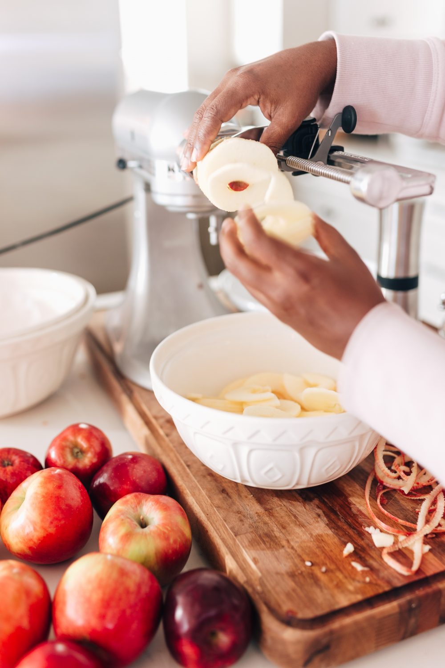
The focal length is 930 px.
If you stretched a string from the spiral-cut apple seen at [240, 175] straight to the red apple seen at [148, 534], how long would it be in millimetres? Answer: about 334 millimeters
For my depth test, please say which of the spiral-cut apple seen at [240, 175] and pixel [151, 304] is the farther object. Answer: pixel [151, 304]
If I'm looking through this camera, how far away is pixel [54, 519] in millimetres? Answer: about 815 millimeters
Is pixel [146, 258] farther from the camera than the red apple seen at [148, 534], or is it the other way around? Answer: pixel [146, 258]
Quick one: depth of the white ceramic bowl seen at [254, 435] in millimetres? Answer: about 819 millimeters
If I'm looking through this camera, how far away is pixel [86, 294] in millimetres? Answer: about 1168 millimeters
